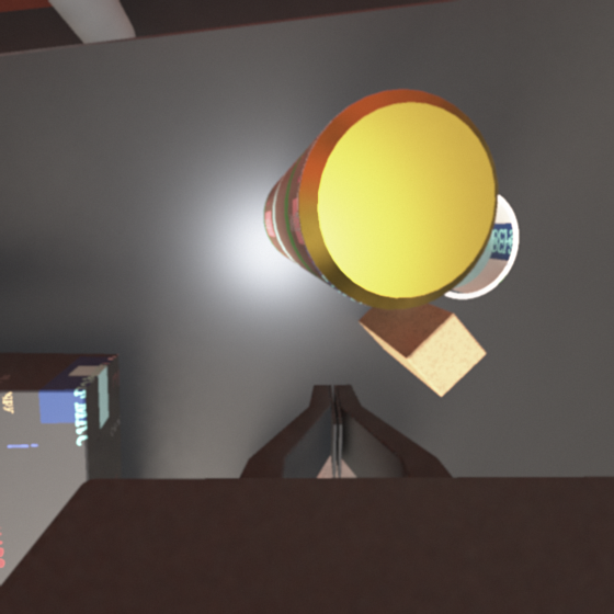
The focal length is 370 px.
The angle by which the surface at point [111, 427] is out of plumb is 0 deg.
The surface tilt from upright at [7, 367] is 0 deg.
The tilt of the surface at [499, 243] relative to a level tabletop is 90 deg.
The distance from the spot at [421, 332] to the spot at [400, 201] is 3.9 inches.
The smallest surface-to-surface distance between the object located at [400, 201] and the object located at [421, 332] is 1.6 inches.
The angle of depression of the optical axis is 74 deg.
